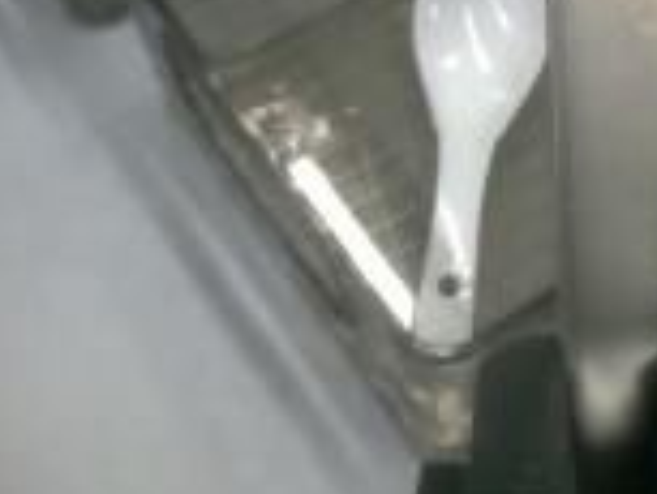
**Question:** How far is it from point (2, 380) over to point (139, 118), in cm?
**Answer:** About 8.9 centimetres, straight-line.

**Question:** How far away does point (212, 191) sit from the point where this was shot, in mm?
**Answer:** 292 millimetres.

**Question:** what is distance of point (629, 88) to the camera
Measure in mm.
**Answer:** Looks like 96 millimetres.

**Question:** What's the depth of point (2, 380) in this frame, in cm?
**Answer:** Looks like 26.9 centimetres.

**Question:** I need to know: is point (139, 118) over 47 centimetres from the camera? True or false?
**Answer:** false

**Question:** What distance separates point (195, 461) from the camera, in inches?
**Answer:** It's roughly 9.9 inches from the lens.

